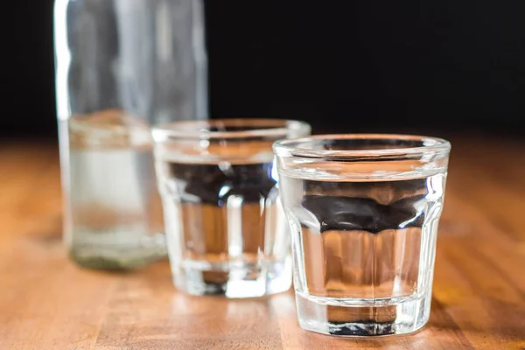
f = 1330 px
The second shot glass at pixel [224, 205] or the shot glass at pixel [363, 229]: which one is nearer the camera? The shot glass.
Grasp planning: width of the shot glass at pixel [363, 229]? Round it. Roughly 6cm.
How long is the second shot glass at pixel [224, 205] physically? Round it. Roughly 6cm.
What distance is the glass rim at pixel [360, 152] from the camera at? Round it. Roughly 38cm.
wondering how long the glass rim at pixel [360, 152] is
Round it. Roughly 5cm.
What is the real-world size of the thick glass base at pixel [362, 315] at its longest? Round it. Roughly 4cm.
